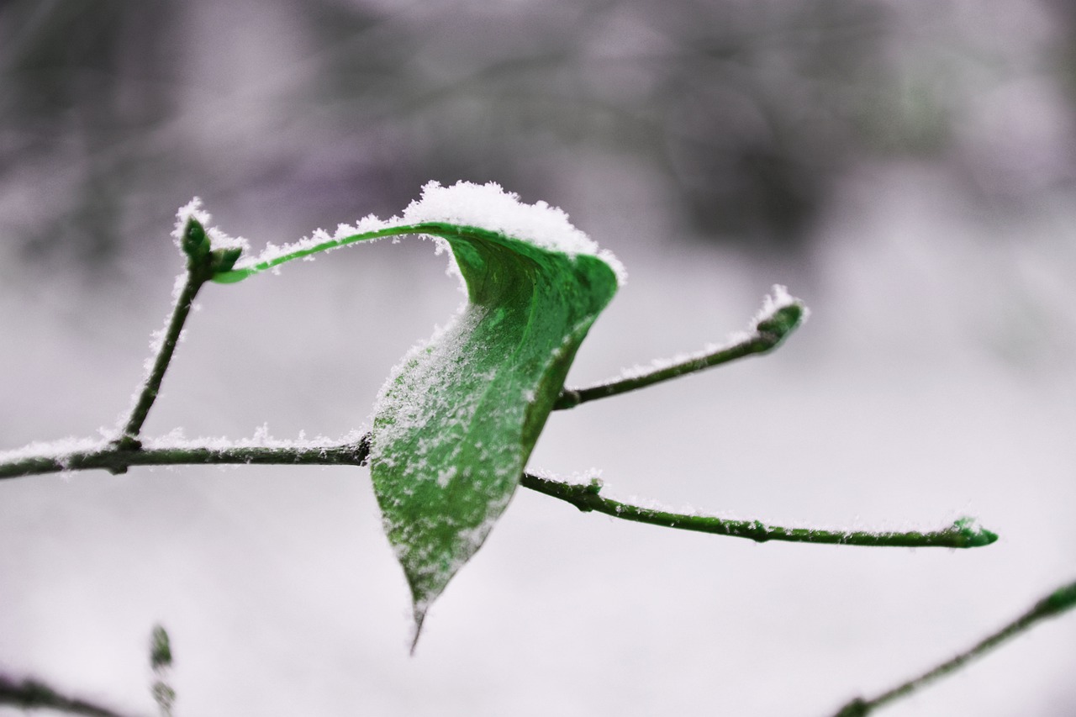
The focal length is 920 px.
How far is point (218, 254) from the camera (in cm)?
9.0
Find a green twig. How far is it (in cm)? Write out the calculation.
Position in the image: (756, 529)
Edge pixels: (523, 483), (991, 541)
Span in the image = sqrt((991 - 523)^2 + (541 - 483)^2) = 472 px
Physical span: about 5.0 cm
Depth = focal length * physical span / span in the image = 920 * 5.0 / 472 = 9.7 cm
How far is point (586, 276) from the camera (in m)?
0.087
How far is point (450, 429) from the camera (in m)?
0.094
